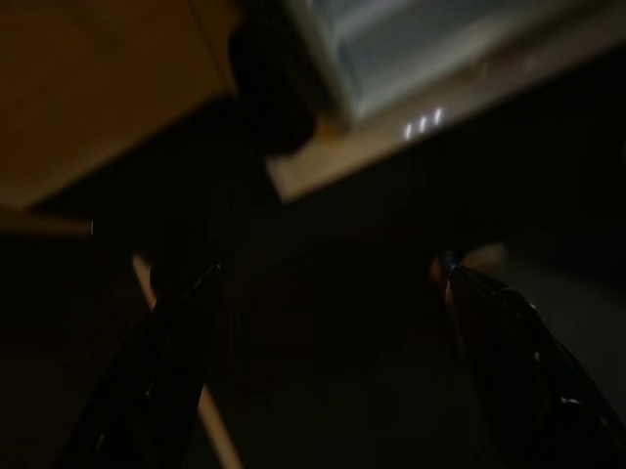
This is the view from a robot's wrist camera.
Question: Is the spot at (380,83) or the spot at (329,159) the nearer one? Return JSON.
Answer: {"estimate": "spot at (380,83)"}

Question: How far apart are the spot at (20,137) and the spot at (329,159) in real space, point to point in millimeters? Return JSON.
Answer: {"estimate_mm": 648}

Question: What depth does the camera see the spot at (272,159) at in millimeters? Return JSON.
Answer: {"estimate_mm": 607}

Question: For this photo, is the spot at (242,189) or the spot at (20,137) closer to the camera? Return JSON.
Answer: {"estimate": "spot at (242,189)"}

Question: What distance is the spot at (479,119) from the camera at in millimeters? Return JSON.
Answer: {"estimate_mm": 555}

